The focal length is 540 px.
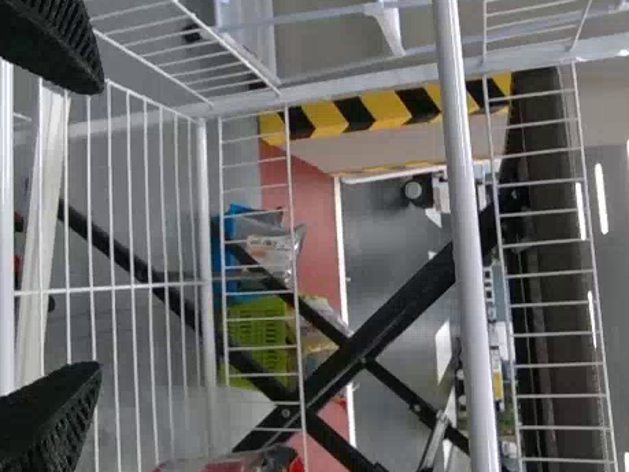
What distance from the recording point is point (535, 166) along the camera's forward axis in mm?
480

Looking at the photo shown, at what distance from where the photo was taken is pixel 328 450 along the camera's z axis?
26.72 inches

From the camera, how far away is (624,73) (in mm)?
1350

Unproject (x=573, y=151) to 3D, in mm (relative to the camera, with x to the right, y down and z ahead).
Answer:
(225, -73, 462)

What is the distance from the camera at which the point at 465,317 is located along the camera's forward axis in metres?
0.240

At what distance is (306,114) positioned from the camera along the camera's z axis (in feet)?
5.344

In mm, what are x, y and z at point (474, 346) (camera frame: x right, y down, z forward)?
(71, 49, 237)

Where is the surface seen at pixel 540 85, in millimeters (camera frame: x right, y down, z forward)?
(205, -136, 482)

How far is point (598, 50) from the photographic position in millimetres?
455

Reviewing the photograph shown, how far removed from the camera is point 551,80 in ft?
1.561

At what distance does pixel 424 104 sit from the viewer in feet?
5.018

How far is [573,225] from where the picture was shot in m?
0.457
